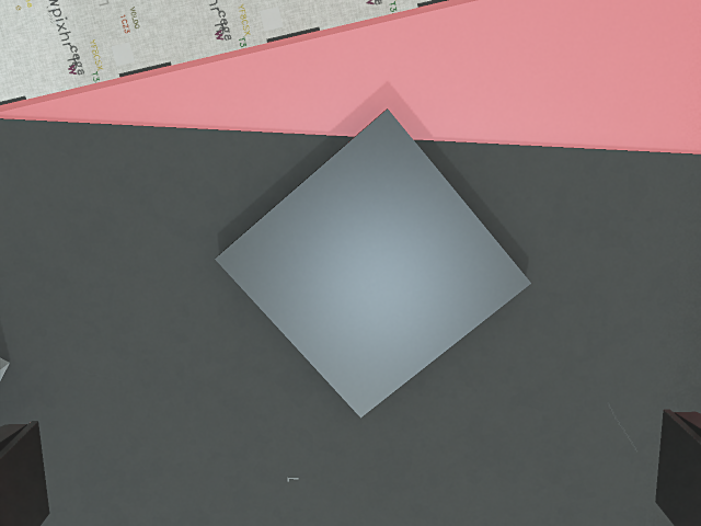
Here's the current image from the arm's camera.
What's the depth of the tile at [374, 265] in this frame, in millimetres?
197 millimetres
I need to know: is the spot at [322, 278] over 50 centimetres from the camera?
no
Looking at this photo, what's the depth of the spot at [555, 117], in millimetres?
196 millimetres
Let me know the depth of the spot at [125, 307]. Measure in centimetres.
20.7 centimetres
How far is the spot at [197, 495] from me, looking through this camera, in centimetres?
22.1 centimetres
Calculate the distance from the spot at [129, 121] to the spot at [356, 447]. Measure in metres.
0.122 metres
